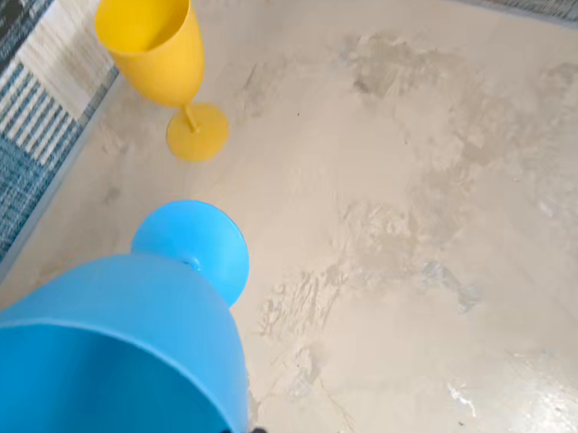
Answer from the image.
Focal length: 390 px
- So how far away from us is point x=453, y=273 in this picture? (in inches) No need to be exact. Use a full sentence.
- The distance between the lens and point x=453, y=273 is 15 inches.
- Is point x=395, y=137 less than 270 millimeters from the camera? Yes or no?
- No
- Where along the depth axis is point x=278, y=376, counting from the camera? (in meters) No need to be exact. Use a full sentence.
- Along the camera's viewing axis, point x=278, y=376 is 0.36 meters out.
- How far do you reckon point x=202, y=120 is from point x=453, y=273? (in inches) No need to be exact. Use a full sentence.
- Taking depth into account, point x=202, y=120 and point x=453, y=273 are 12 inches apart.
